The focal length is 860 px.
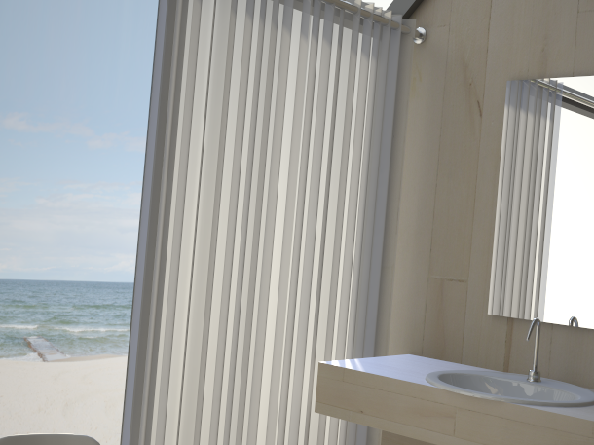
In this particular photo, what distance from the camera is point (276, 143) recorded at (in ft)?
9.58

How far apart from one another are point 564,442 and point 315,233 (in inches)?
44.8

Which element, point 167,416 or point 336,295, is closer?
point 167,416

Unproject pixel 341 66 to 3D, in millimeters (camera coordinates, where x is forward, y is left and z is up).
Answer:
(3190, -165, 576)

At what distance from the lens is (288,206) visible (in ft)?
9.74

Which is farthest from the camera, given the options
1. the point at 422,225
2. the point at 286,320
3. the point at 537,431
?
the point at 422,225

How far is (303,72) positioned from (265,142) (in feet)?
0.99

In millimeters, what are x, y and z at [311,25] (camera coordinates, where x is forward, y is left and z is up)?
(3021, -51, 686)

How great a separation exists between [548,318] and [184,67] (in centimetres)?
150

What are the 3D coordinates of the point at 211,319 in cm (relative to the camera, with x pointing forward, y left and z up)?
(279, 27, -31)

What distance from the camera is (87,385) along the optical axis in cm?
1299

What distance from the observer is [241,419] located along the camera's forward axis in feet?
9.38

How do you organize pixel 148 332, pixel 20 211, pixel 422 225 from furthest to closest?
pixel 20 211
pixel 422 225
pixel 148 332

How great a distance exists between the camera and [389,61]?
11.0 ft

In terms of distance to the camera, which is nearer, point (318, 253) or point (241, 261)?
point (241, 261)

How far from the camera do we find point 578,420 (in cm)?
234

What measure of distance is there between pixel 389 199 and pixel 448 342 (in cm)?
61

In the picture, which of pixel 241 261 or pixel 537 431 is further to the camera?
pixel 241 261

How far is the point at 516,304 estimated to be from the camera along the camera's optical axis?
306 centimetres

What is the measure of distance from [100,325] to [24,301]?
1138 mm

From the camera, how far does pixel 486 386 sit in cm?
291

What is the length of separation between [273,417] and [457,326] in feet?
2.62

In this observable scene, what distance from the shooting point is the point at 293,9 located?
9.78ft
